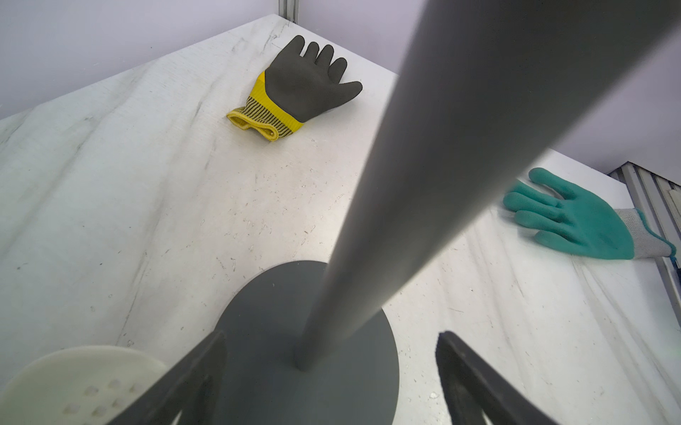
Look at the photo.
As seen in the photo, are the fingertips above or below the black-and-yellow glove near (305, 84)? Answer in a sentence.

The fingertips appear below the black-and-yellow glove near (305, 84) in the photo.

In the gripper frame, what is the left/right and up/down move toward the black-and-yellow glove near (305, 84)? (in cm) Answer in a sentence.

It's 3.9 cm left and 8.3 cm up in the gripper's frame.

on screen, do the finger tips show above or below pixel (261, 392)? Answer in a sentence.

The finger tips appear above pixel (261, 392) in the image.

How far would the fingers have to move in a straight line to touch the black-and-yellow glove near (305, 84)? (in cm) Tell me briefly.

I'd put it at 30.8 cm.

